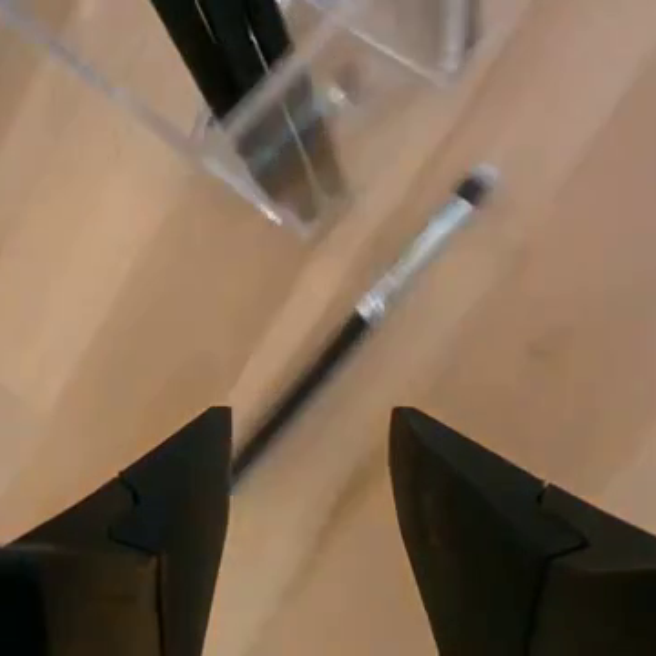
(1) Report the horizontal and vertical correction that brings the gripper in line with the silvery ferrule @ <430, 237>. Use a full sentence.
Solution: Lining up the fingers on the silvery ferrule @ <430, 237> means moving them 3.4 cm to the right and 2.6 cm up.
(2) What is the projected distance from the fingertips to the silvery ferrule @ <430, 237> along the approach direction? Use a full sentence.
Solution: To be level with the silvery ferrule @ <430, 237>, the gripper must still advance 5.7 cm.
